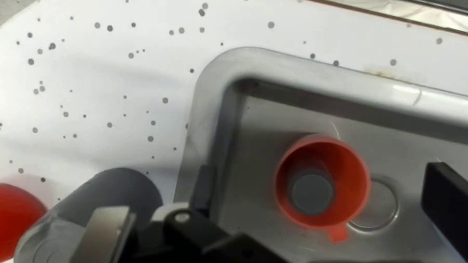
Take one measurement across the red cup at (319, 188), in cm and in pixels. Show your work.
Physical size ≈ 5.2 cm
Endpoints: (301, 226), (342, 142)
Apparent size = √((342 - 301)² + (226 - 142)²) = 93 px
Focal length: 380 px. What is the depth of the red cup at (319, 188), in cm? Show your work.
Depth = focal length × physical size / apparent size = 380 × 5.2 / 93 = 21.2 cm
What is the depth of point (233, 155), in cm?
26.0
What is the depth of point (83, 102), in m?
0.208
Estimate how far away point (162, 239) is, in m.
0.111
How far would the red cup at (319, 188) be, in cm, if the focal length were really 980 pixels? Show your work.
Depth = focal length × physical size / apparent size = 980 × 5.2 / 93 = 54.8 cm
